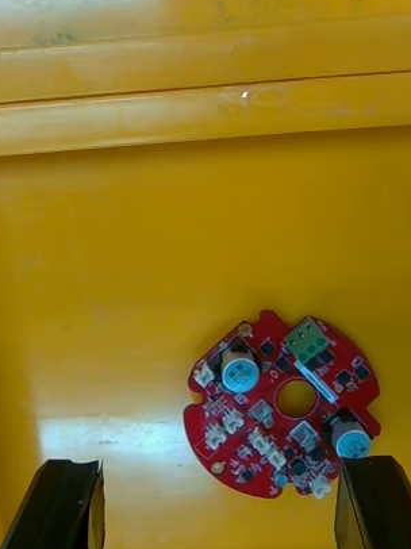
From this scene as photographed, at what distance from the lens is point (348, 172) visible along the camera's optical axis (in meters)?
0.22

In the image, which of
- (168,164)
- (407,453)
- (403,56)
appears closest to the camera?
(403,56)

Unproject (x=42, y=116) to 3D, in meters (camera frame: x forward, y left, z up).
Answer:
(0.156, 0.048, 0.047)

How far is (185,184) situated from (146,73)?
0.08m

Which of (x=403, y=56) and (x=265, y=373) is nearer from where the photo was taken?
(x=403, y=56)

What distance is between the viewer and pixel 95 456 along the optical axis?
28.1 cm

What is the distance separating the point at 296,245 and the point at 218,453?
0.342 ft

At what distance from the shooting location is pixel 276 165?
22.0 cm

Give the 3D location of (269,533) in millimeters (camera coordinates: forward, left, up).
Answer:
(292, -34, -137)

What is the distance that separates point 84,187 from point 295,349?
0.12 meters

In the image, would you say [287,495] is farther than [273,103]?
Yes

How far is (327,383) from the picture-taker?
0.822 ft

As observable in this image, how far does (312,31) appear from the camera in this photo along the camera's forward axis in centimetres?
14.4

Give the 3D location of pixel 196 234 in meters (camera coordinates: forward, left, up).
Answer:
(0.234, 0.004, 0.018)

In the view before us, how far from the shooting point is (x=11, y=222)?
0.24m

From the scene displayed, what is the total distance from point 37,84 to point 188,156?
81 millimetres

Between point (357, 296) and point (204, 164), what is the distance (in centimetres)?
9.1

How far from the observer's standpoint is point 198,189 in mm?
226

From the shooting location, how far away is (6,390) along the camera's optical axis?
10.66 inches

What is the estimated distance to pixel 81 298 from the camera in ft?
0.82

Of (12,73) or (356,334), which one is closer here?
(12,73)

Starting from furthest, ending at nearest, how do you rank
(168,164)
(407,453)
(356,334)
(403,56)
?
(407,453) → (356,334) → (168,164) → (403,56)

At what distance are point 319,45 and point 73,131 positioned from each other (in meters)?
0.08
